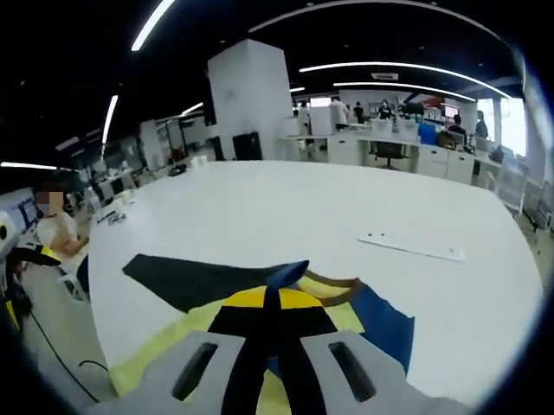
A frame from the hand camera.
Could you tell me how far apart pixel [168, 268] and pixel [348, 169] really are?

approximately 2.8 feet

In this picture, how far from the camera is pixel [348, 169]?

approximately 2.7 feet

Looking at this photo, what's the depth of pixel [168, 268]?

approximately 1.2 feet

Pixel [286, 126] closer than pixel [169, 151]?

yes

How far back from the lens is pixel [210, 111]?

approximately 10.0 feet

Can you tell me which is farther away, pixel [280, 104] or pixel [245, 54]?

pixel [280, 104]

